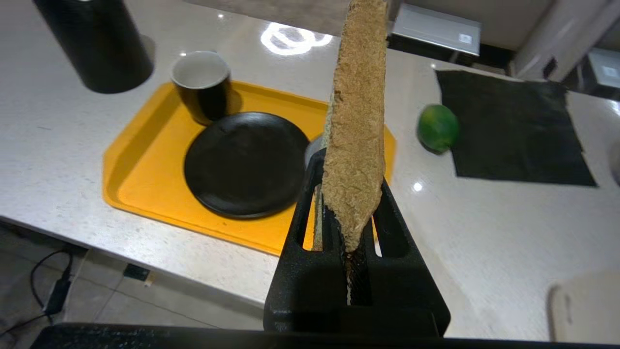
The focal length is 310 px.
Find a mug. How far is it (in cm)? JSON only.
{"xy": [201, 71], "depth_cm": 52.2}
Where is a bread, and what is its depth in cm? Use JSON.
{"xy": [354, 167], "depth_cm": 8.6}
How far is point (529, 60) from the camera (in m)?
1.803
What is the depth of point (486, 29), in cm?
190.5
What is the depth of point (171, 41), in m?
0.677
